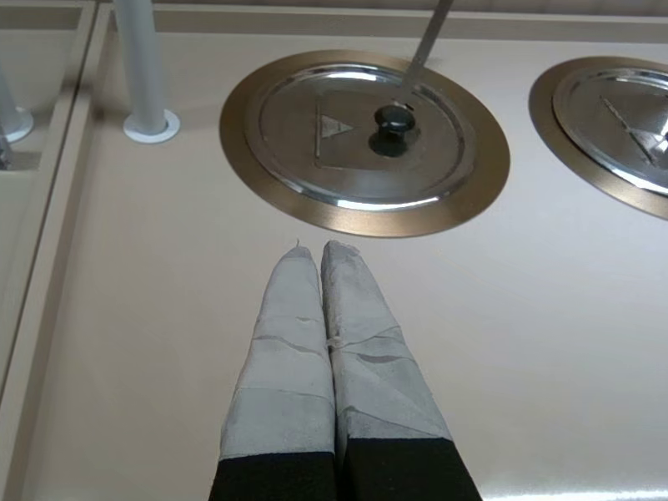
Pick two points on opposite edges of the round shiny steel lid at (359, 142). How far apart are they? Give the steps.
Real size: about 29.8 cm
Edges: (223, 111), (505, 176)
Size in the image = sqrt((505 - 223)^2 + (176 - 111)^2) = 289 px
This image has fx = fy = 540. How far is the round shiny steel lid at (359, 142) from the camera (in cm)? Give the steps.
Depth = focal length * real size / size in the image = 540 * 29.8 / 289 = 55.7 cm
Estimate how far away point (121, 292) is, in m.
0.43
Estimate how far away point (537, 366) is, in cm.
41.8
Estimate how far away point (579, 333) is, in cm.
43.8
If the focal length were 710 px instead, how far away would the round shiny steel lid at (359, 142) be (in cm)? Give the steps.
Depth = focal length * real size / size in the image = 710 * 29.8 / 289 = 73.2 cm
